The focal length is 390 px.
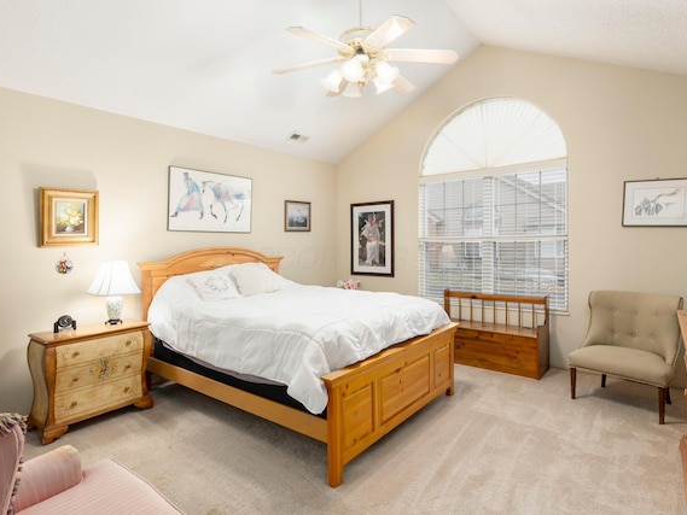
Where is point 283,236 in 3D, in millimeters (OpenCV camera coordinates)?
(-823, -280, 5324)

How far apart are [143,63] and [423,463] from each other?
3696 mm

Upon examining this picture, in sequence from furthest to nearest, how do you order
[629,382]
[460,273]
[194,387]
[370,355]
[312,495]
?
[460,273] → [629,382] → [194,387] → [370,355] → [312,495]

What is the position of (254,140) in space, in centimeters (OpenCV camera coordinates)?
(-110, -143, 479)

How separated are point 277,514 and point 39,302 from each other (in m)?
2.59

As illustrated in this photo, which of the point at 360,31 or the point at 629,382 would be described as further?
the point at 629,382

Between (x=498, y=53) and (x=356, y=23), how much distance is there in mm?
1950

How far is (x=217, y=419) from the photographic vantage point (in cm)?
314

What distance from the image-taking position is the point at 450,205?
17.0 feet

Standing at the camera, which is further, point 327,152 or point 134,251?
point 327,152

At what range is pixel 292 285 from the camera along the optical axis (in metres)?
4.60

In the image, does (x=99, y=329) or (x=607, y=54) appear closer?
(x=99, y=329)

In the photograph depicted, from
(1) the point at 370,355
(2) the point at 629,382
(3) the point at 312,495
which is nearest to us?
(3) the point at 312,495

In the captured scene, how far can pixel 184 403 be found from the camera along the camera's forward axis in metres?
3.46

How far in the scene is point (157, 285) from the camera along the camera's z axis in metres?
3.84

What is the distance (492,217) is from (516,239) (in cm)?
39

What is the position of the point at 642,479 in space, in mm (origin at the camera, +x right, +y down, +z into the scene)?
(1748, 1298, 2360)

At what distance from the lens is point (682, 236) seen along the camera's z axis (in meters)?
3.72

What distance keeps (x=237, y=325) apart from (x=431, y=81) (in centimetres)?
400

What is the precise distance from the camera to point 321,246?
5.93 meters

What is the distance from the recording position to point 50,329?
3.21 m

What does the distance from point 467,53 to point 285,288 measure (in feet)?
11.7

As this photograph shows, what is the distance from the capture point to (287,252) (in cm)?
540
